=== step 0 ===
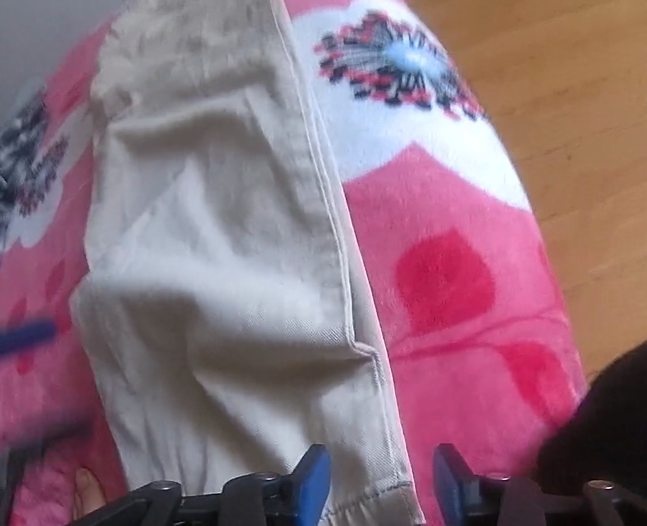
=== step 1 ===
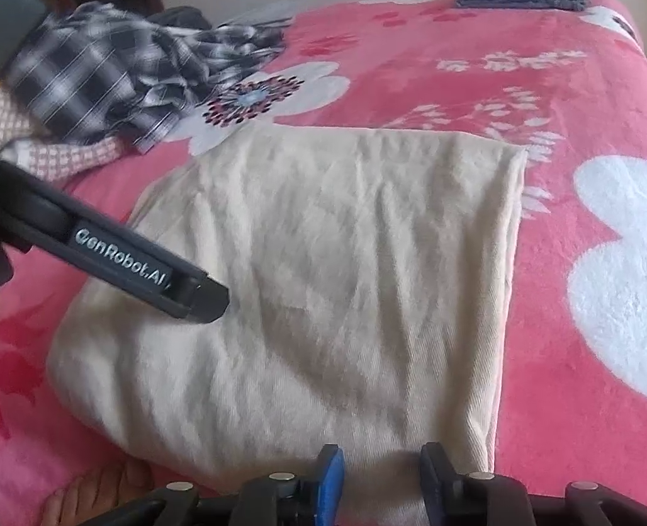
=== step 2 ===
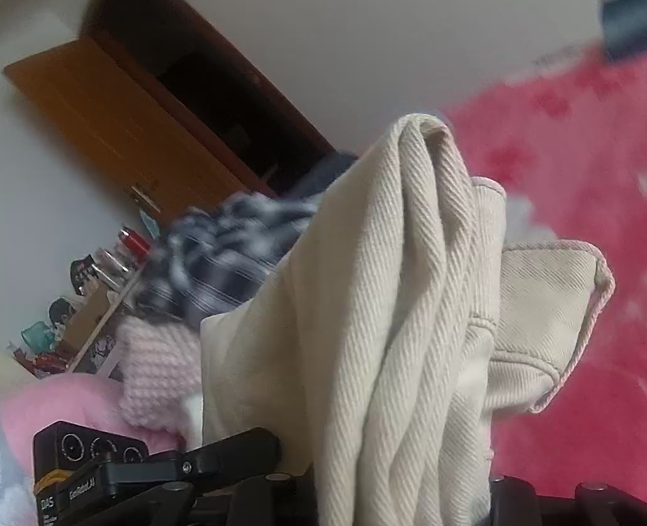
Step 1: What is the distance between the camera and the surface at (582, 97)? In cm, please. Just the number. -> 35.3
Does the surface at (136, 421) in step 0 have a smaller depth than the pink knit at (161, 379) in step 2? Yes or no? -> yes
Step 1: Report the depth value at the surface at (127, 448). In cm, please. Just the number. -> 19.7
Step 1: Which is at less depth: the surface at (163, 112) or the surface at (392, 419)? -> surface at (392, 419)
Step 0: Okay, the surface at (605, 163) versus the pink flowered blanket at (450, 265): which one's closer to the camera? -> pink flowered blanket at (450, 265)
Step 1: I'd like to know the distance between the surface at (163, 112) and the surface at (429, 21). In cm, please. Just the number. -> 43.8
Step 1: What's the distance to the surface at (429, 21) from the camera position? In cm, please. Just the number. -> 67.3
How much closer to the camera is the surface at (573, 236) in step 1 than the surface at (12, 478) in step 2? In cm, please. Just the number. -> 18.1
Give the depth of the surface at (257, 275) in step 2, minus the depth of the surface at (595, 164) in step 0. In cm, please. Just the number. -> -19.3
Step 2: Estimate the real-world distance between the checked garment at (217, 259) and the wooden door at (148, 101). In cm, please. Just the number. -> 242.6
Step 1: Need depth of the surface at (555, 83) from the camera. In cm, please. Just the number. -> 38.1
